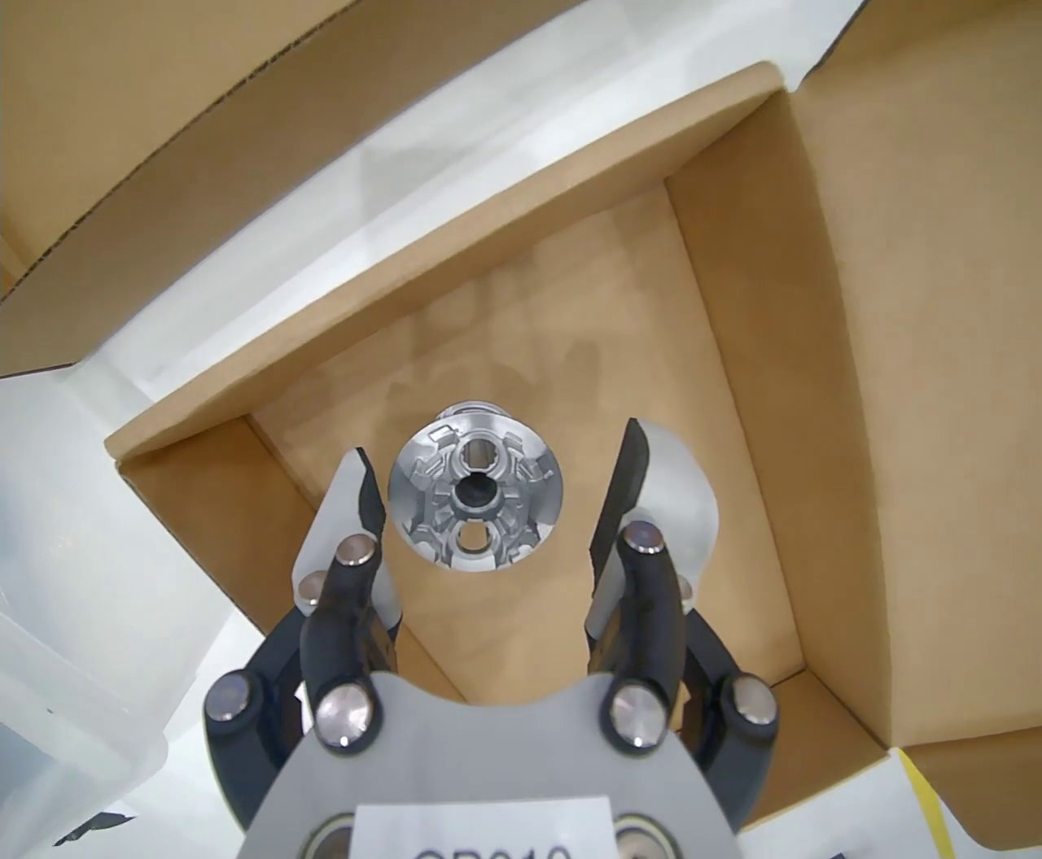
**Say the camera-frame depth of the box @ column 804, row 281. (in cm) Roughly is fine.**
It's roughly 11 cm from the lens.

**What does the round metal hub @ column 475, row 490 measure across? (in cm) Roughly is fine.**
5 cm wide.

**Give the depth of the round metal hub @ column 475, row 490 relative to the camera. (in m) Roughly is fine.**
The depth is 0.12 m.

